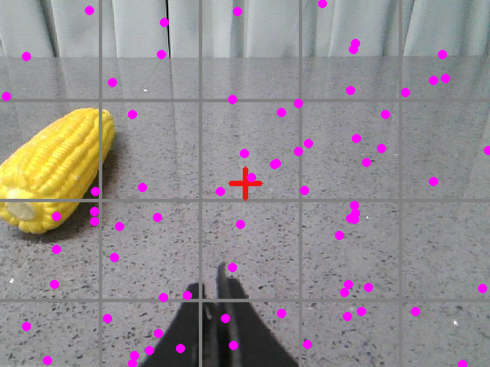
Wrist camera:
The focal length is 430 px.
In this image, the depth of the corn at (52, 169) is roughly 26.3 cm.
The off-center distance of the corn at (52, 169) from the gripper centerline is 9.8 cm to the left.
